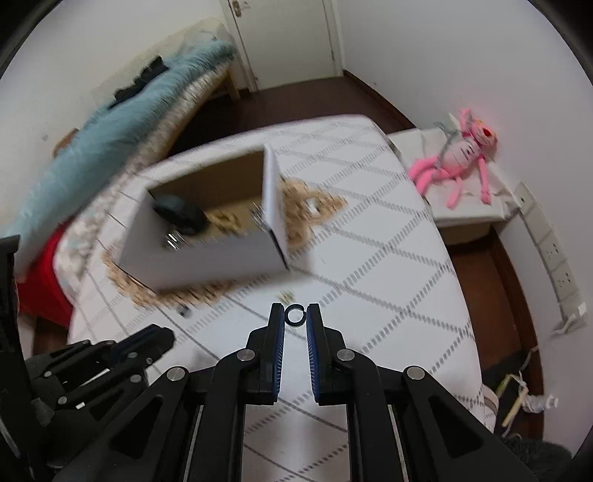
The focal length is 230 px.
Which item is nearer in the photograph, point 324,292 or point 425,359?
point 425,359

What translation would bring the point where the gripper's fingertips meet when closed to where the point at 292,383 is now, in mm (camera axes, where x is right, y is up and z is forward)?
(-3, -74, 40)

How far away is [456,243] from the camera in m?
0.58

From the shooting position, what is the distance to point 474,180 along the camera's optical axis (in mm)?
539

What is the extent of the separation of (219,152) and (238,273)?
276 mm

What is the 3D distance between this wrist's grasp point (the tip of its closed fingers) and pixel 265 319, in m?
0.09

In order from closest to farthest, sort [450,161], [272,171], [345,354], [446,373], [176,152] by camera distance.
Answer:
[345,354], [446,373], [272,171], [450,161], [176,152]

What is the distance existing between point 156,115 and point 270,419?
88.9 cm

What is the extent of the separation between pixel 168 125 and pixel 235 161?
70.1cm

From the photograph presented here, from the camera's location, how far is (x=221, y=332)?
20.5 cm

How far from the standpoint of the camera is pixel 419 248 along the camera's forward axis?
21.1cm

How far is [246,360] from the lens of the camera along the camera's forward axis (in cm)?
7.0

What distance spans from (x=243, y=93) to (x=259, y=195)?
87.01 inches

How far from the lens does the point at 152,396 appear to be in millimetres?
48

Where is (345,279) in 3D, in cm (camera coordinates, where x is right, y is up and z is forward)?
(4.8, -2.6, 21.1)

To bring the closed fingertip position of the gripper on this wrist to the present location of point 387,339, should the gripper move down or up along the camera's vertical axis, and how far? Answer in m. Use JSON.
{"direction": "down", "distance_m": 0.037}

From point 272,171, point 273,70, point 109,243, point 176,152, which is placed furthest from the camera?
point 273,70

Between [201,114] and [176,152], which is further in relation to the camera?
[201,114]

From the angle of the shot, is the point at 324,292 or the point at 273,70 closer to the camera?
the point at 324,292

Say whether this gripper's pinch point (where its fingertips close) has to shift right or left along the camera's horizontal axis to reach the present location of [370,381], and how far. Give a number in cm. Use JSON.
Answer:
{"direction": "right", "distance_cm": 2.2}

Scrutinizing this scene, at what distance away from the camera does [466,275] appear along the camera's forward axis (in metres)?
0.59

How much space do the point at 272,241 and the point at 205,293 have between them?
10.6 cm

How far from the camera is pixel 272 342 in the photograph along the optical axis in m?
0.08

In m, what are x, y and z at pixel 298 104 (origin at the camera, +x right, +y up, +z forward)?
(0.033, 1.106, 1.454)

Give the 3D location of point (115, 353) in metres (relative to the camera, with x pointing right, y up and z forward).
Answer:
(-0.107, -0.061, 0.095)

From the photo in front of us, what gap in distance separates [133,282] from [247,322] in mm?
191

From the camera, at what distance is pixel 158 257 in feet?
0.61
